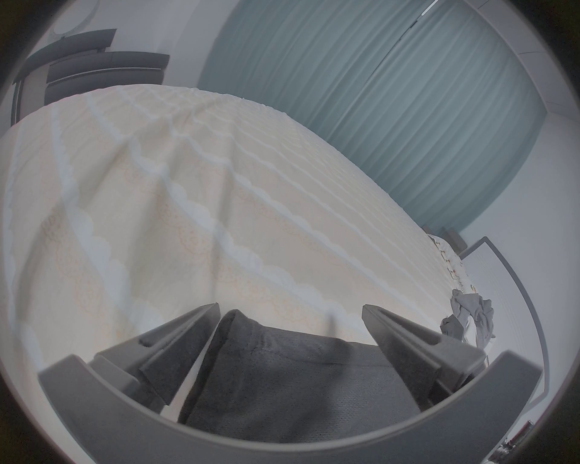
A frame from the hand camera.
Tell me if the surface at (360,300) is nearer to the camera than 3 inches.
No.
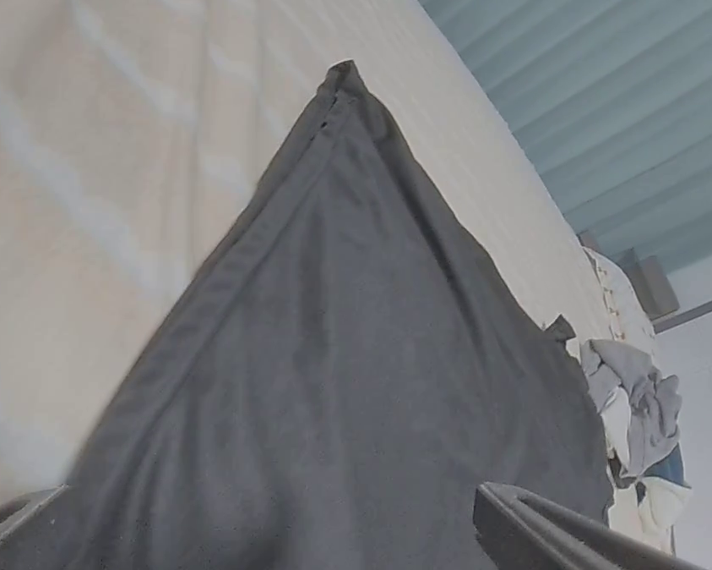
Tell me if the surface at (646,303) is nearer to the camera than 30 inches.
No.
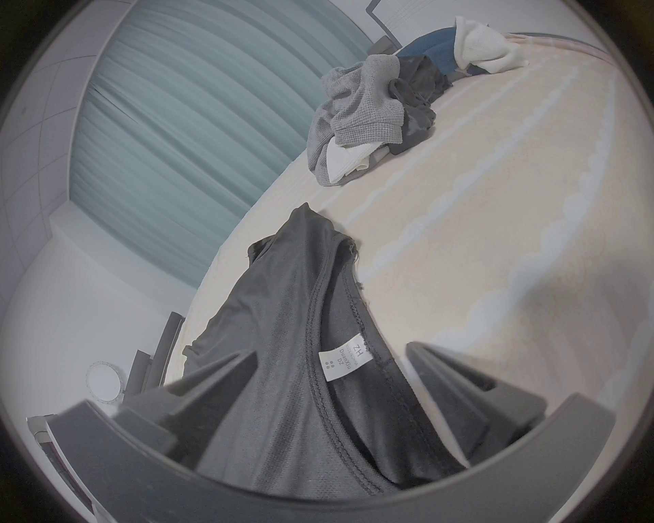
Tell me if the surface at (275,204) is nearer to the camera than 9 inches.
No.
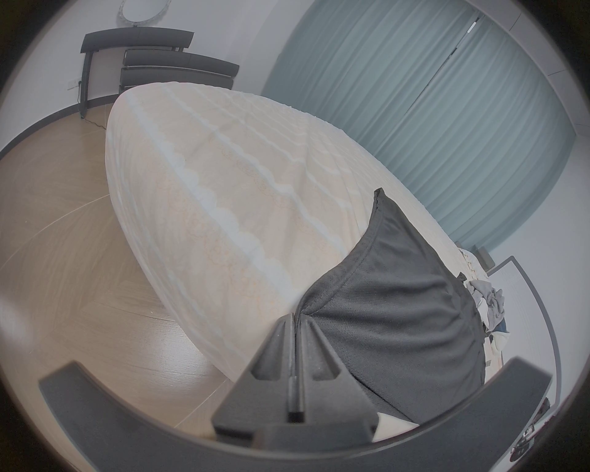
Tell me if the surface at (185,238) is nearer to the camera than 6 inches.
Yes.
